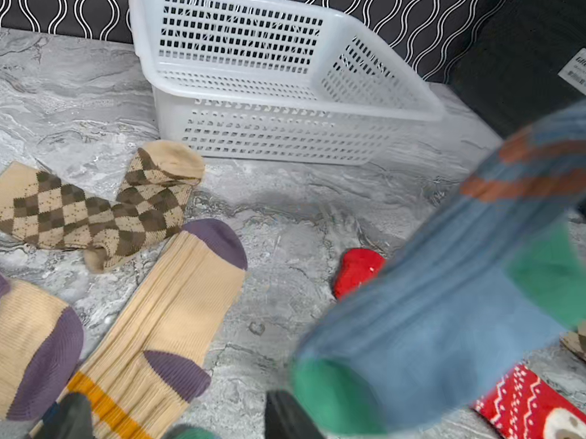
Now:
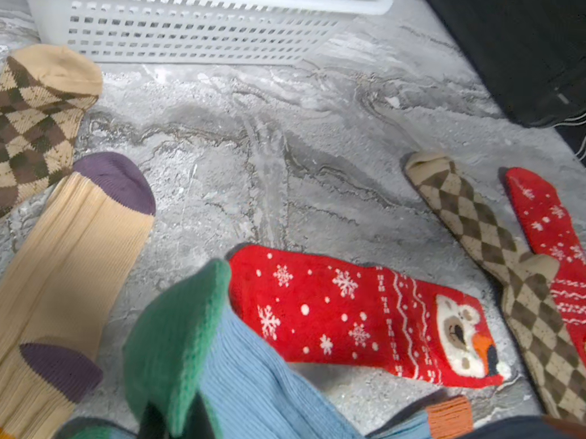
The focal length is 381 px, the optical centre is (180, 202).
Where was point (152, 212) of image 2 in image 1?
[244, 268]
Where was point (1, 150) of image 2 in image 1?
[133, 208]
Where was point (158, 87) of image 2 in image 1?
[246, 177]
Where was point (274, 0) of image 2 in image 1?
[342, 108]
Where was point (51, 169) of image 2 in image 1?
[168, 225]
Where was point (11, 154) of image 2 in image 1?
[139, 212]
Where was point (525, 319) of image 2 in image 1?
out of view
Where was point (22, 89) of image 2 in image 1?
[146, 171]
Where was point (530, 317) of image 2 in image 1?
out of view
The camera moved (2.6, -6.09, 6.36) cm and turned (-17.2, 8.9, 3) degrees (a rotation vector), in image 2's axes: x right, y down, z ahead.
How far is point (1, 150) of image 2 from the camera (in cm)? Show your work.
Same point in image 1: (133, 208)
Lens distortion: small
Without the rotation = (133, 208) rotated by (17.2, -8.9, -3) degrees = (65, 93)
Disparity in x = 65 - 1 = 64 px
Pixels from centre = 65 - 180 = -115 px
Depth = (focal length * move right - pixels from centre * move ahead) / disparity = (381 * 2.6 - (-115) * 6.36) / 64 = (990.6 - (-731.4)) / 64 = 1722 / 64 = 26.9 cm
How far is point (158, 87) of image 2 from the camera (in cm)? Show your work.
Same point in image 1: (246, 177)
Lens distortion: small, but non-square pixels can throw off triangulation
Depth ~ 36.2 cm
